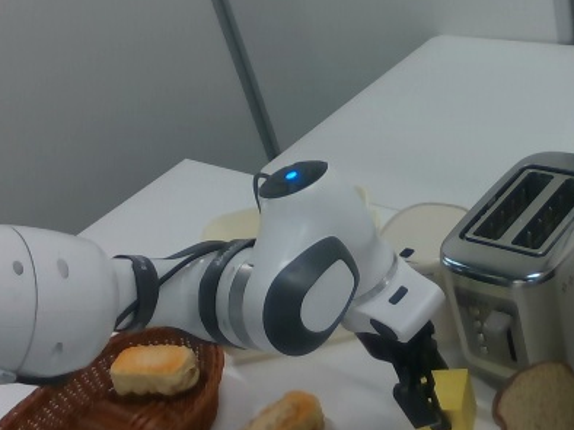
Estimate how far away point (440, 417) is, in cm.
95.9
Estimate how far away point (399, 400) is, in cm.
90.8
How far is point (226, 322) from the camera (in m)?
0.793
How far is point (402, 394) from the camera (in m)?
0.904
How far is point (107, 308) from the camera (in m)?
0.621
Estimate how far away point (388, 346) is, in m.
0.904
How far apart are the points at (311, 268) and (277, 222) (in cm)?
5.3
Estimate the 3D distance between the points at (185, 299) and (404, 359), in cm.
23.6
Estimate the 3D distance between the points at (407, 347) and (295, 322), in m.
0.182
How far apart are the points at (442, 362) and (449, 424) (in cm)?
8.9
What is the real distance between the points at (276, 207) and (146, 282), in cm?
13.1
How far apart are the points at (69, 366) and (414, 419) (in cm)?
40.8
